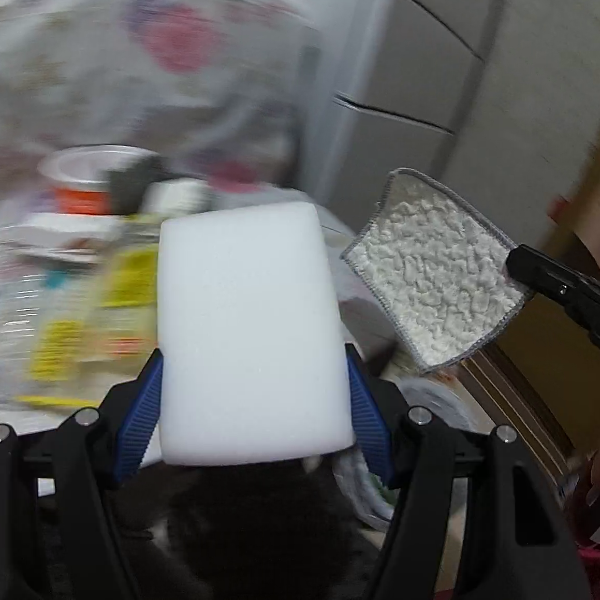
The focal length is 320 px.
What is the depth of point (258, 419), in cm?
9.3
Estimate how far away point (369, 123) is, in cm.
56.4
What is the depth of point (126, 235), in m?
0.285
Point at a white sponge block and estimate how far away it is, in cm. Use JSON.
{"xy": [254, 381], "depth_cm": 9.9}
